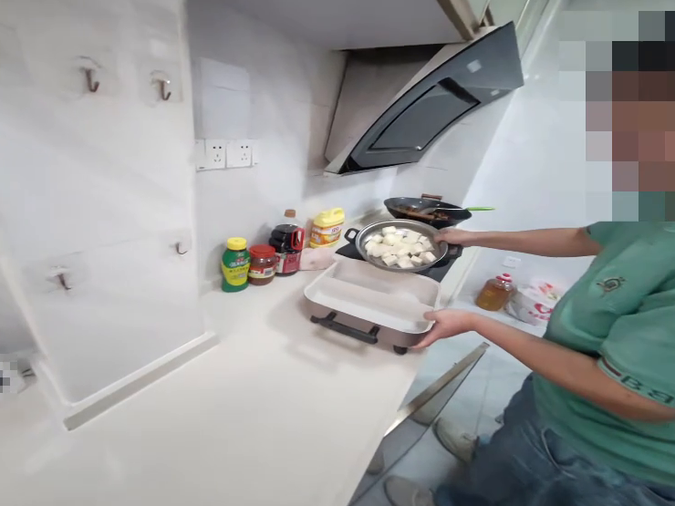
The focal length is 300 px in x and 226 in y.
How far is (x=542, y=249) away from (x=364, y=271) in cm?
48.5

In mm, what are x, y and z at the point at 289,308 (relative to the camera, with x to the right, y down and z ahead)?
(-134, 199, 830)

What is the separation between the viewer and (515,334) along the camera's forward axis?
25.17 inches

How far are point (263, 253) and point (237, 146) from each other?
41.5 centimetres

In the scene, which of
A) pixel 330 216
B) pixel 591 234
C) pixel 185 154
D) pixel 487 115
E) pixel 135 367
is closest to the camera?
pixel 185 154

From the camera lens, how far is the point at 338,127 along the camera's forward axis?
38.04 inches

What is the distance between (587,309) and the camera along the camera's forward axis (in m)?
0.551

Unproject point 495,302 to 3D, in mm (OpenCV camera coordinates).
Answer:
(1167, 476, 2511)

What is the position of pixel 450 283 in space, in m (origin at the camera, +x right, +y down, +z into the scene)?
(0.394, 0.136, 1.152)

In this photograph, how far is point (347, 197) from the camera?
141.3 cm

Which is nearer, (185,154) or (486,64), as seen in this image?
(185,154)

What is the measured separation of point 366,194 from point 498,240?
0.820 metres

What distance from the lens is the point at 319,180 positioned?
1125 millimetres

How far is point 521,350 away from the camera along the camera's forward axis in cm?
61.1

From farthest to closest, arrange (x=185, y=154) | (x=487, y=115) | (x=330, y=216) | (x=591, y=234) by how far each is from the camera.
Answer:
(x=487, y=115), (x=330, y=216), (x=591, y=234), (x=185, y=154)

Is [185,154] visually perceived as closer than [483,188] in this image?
Yes

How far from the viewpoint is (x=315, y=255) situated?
3.902 feet

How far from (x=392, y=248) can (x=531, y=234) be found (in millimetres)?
364

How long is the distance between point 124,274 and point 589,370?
2.325 feet

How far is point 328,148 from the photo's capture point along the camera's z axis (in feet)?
3.302

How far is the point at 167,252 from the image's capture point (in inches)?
17.88

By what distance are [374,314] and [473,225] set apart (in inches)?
40.91

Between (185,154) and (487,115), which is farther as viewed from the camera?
(487,115)
